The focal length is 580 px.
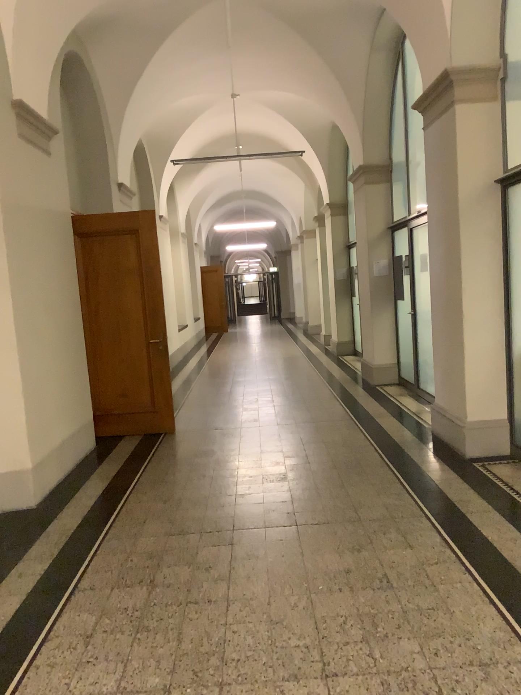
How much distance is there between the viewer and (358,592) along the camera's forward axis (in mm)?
2779

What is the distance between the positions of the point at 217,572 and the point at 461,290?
2915 mm

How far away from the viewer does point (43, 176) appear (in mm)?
4910

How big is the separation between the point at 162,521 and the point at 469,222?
3.22 m

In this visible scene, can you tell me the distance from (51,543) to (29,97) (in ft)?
11.2

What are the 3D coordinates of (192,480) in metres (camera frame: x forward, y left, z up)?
(4.54, 0.54, -1.06)

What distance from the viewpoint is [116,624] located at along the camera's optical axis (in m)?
2.65

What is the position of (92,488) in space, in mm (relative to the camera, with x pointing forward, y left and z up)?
(4504, 1319, -1116)

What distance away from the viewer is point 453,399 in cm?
480

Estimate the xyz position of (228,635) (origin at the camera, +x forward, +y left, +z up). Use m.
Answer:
(2.51, 0.15, -1.26)

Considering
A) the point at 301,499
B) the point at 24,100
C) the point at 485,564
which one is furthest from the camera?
the point at 24,100

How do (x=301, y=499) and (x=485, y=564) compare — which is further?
(x=301, y=499)

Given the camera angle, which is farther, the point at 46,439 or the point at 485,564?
the point at 46,439

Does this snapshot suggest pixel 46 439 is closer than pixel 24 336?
No

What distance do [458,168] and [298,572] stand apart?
130 inches

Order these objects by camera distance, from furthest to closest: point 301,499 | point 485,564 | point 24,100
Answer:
1. point 24,100
2. point 301,499
3. point 485,564

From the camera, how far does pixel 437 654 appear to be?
7.52ft

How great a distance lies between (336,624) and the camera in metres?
2.53

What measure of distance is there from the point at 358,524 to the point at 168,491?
4.97ft

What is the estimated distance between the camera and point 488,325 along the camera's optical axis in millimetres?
4637

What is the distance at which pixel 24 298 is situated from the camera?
4.28 meters

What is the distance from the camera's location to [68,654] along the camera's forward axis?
2.46 metres

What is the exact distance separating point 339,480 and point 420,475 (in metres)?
0.61
